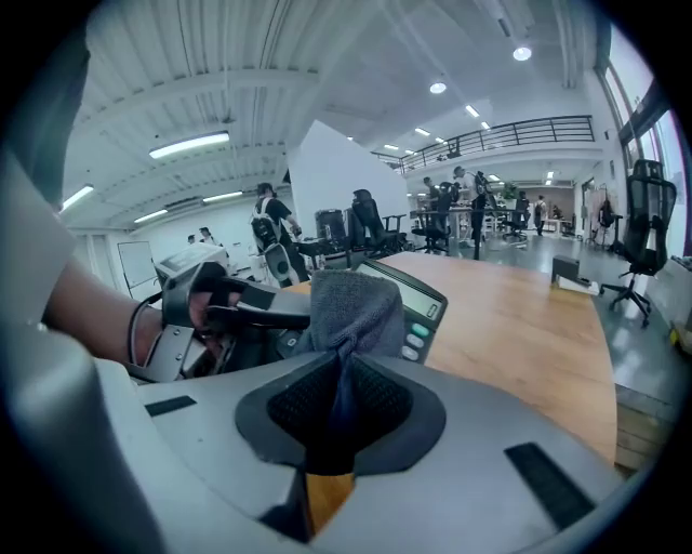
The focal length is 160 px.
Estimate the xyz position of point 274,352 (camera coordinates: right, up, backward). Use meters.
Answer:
(-0.066, -0.073, -0.134)

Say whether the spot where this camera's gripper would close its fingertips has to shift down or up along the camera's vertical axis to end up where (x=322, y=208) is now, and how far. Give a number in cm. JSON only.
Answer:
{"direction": "up", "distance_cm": 147.7}

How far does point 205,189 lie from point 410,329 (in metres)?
5.808

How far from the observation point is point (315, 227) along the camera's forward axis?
3384 mm

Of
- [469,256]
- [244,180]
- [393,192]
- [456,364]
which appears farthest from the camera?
[393,192]

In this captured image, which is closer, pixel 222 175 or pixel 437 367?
pixel 437 367

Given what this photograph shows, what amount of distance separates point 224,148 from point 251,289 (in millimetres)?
3889

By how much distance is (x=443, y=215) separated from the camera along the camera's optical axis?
2256 millimetres

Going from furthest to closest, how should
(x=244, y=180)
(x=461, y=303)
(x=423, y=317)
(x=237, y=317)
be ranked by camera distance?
1. (x=244, y=180)
2. (x=461, y=303)
3. (x=423, y=317)
4. (x=237, y=317)

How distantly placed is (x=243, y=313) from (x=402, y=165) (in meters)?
8.290

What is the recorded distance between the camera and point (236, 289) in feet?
0.435

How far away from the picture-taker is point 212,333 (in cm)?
12.6

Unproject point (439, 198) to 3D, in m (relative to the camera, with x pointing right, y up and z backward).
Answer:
(1.407, 1.123, -2.140)

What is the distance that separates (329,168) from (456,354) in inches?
160.51

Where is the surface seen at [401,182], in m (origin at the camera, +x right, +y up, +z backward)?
(1.904, 3.113, -5.021)

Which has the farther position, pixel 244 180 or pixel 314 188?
pixel 244 180

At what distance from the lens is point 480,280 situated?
50.1 cm

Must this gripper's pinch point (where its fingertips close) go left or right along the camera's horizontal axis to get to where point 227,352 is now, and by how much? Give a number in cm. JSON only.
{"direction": "left", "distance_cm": 10.9}

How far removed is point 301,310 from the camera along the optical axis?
0.434 ft

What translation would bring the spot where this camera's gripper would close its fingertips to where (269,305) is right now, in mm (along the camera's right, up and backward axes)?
(-56, 26, -19)

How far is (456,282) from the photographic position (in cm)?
52.3

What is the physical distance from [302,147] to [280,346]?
156.64 inches

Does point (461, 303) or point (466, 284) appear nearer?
point (461, 303)

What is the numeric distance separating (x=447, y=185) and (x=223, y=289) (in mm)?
2815

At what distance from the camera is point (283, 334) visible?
138 millimetres

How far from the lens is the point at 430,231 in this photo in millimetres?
2343

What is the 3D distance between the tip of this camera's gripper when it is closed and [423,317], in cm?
9.2
